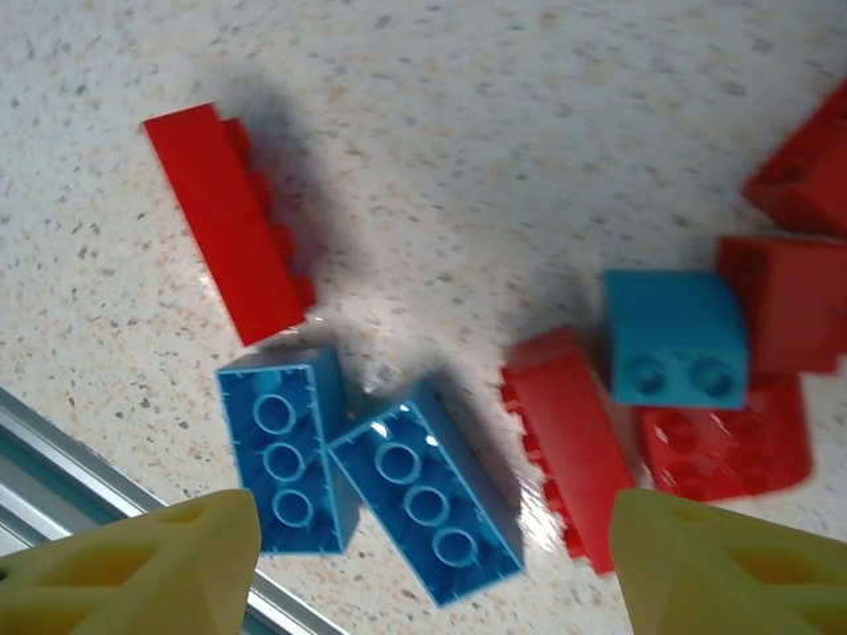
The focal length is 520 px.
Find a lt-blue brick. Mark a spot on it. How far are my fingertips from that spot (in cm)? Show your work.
Where the fingertips would meet: pixel (433, 515), depth ≈ 9.3 cm
Lt-blue brick: pixel (406, 459), depth ≈ 15.7 cm
Ahead = object depth - fingertip depth = 15.7 - 9.3 = 6.4 cm
Right of the fingertips ≈ -0.7 cm
Down from the fingertips ≈ 0.7 cm
Distance = √(ahead² + right² + down²) = √(6.4² + (-0.7)² + 0.7²) = 6.5 cm
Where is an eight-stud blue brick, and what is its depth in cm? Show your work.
Position in the image: (283, 397)
Opposite edges: (275, 353), (303, 552)
Size in the image = √((303 - 275)² + (552 - 353)²) = 201 px
Actual size ≈ 6.5 cm
Depth = focal length × actual size / size in the image = 520 × 6.5 / 201 = 16.8 cm
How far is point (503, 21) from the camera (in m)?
0.14
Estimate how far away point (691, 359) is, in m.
0.13
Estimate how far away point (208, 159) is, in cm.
13.8
